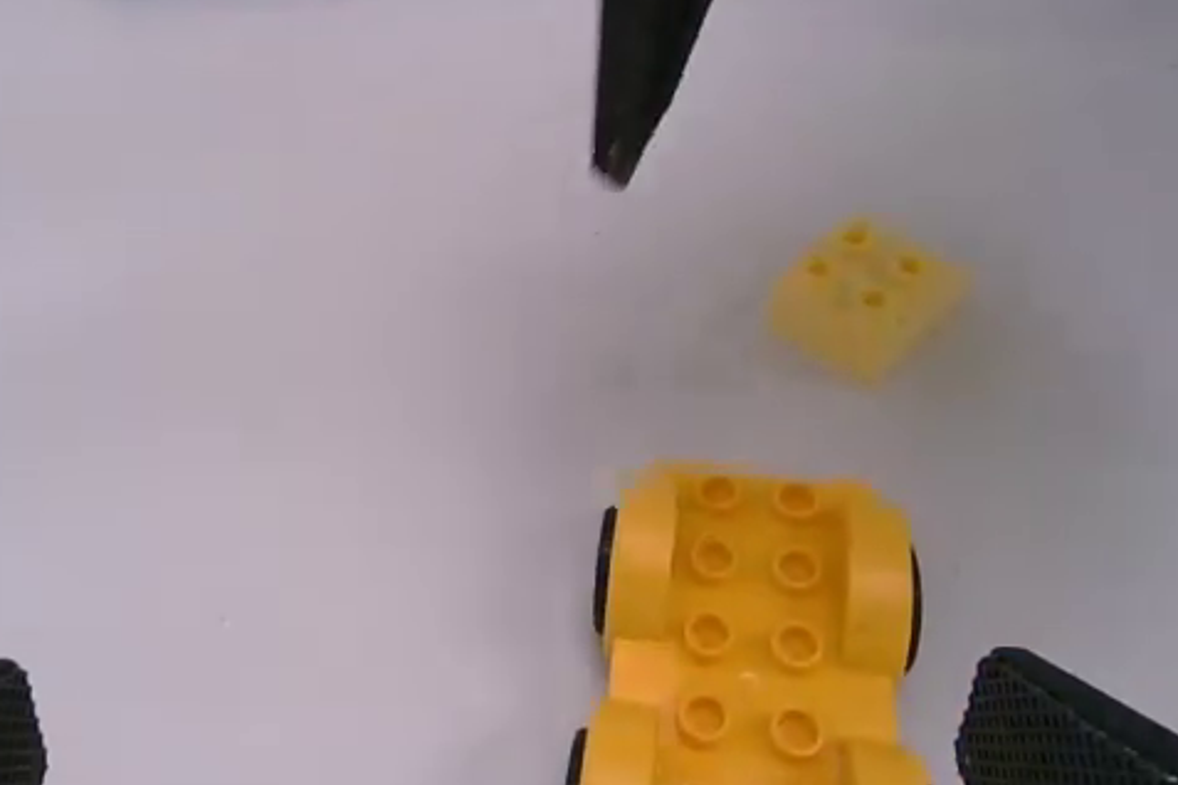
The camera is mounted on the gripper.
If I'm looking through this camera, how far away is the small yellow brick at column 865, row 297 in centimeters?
About 23.9 cm.

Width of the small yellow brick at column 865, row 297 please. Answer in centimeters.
Around 3.8 cm, I'd say.

